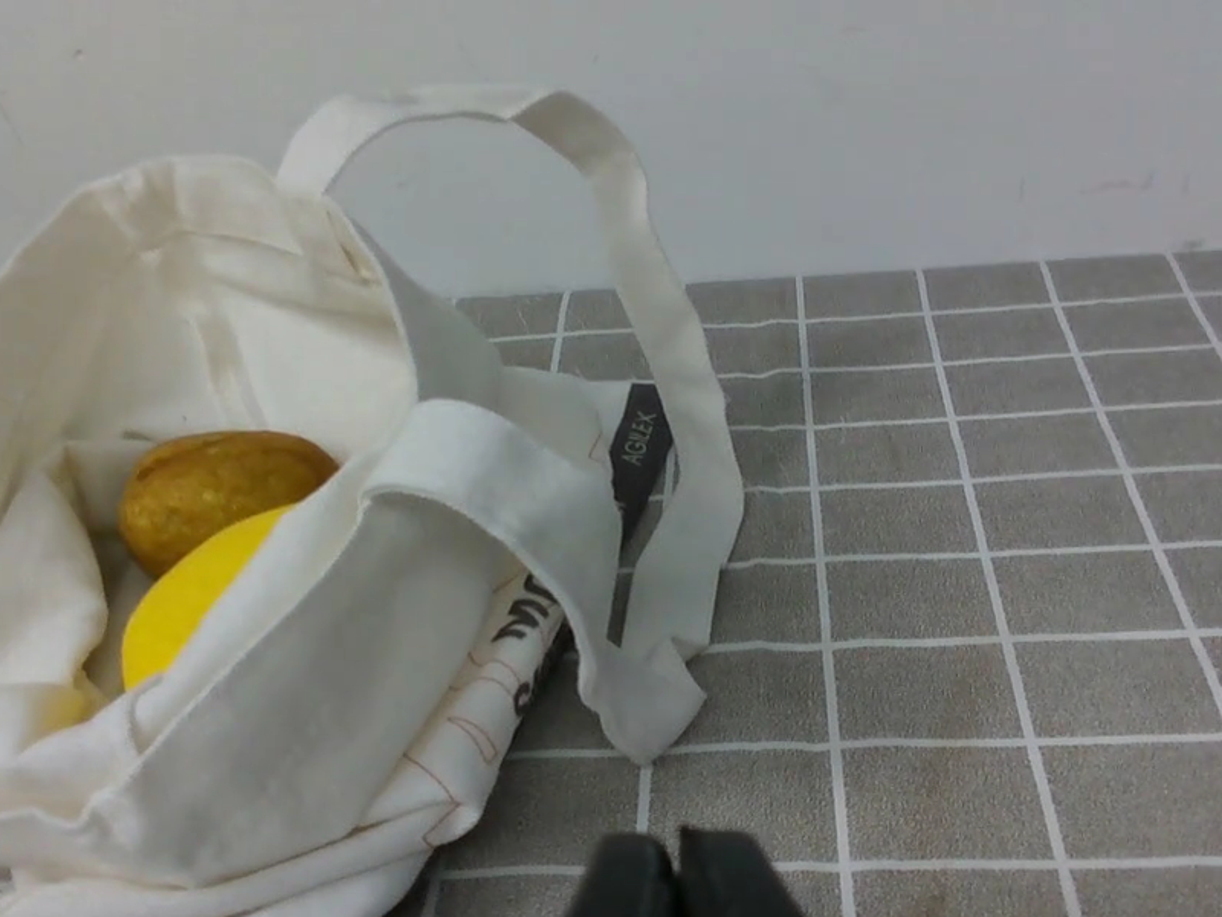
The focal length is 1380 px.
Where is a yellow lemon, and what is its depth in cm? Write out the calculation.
Location: (168, 613)
Edge pixels: (124, 671), (244, 518)
Size in the image = sqrt((244 - 124)**2 + (671 - 518)**2) = 194 px
True size ~ 4.6 cm
Distance from the camera = focal length * true size / size in the image = 1380 * 4.6 / 194 = 32.7 cm
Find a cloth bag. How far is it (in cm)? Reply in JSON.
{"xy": [210, 807], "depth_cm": 28.3}
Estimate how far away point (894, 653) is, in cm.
38.4
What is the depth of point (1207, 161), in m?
0.543
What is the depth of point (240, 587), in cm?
28.6
